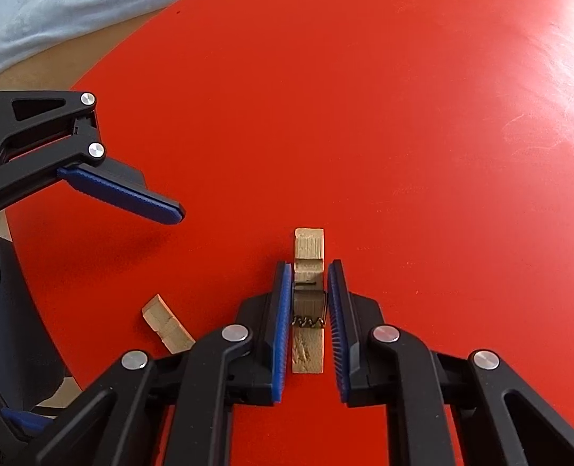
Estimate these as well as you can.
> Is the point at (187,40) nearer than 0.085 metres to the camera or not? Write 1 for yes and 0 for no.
0
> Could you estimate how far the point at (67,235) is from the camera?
0.159 metres.
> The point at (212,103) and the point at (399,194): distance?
0.117 metres.
